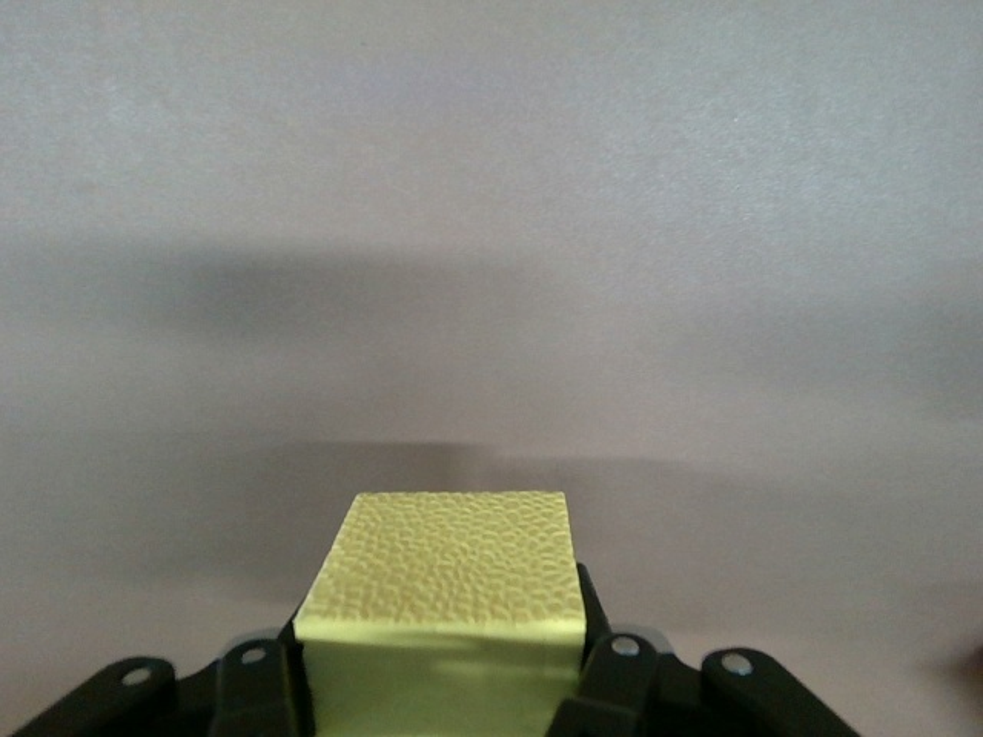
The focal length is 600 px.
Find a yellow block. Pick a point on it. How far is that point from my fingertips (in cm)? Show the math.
Where the fingertips would meet: pixel (455, 587), depth: about 16.4 cm
Yellow block: pixel (438, 625), depth: about 11.3 cm
Ahead = object depth - fingertip depth = 11.3 - 16.4 = -5.1 cm
Right of the fingertips: about 0.0 cm
Down from the fingertips: about -1.1 cm
Total distance = sqrt(ahead^2 + right^2 + down^2) = sqrt((-5.1)^2 + 0.0^2 + (-1.1)^2) = 5.2 cm
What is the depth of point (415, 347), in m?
0.22
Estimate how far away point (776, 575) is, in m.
0.24
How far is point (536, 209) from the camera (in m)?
0.21
